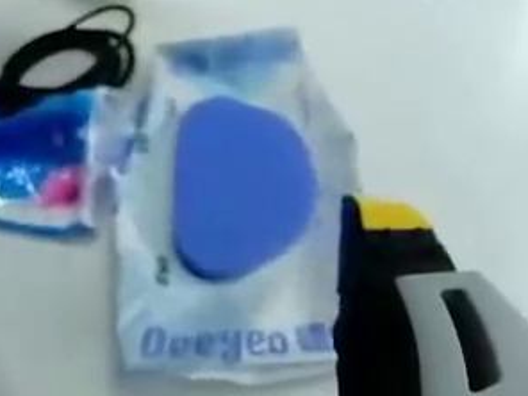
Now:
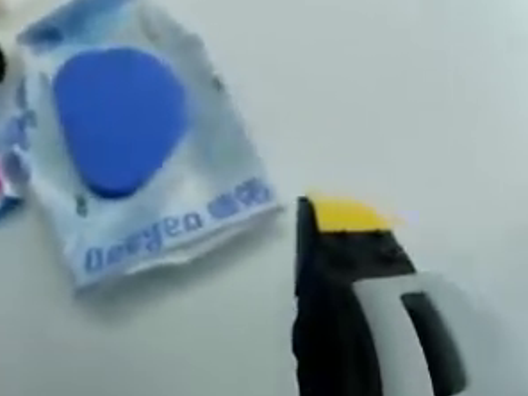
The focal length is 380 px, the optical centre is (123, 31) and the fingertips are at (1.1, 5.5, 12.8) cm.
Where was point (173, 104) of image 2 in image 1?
[302, 199]
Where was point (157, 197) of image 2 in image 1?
[249, 298]
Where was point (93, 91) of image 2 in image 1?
[222, 146]
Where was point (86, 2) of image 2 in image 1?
[250, 43]
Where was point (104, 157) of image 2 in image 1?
[206, 227]
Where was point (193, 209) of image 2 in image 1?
[282, 328]
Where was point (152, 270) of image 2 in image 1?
[217, 383]
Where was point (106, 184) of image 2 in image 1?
[196, 258]
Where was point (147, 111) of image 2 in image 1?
[271, 195]
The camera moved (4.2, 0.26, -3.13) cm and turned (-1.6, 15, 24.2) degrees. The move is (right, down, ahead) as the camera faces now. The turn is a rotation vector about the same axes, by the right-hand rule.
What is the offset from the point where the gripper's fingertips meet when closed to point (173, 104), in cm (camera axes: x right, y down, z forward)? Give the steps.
Same point in image 1: (302, 199)
Lens distortion: too large to triangulate
Depth by eye ≈ 20.8 cm
Right of the camera = (x - centre x) * depth / focal length = (173 - 123) * 20.8 / 380 = 2.7 cm
Down from the camera = (y - centre y) * depth / focal length = (104 - 31) * 20.8 / 380 = 4.0 cm
Offset = (right, down, depth) - fingertips = (2.7, 4.0, 20.8) - (1.1, 5.5, 12.8) = (1.6, -1.5, 8.0) cm
Between the fingers? no
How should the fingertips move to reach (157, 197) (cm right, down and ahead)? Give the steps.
Same point in image 1: (249, 298)
Lens distortion: too large to triangulate
Depth by eye ≈ 17.2 cm
Right of the camera ≈ 1.7 cm
Down from the camera ≈ 8.1 cm
Offset = (right, down, depth) - fingertips = (1.7, 8.1, 17.2) - (1.1, 5.5, 12.8) = (0.6, 2.6, 4.4) cm
Between the fingers? no
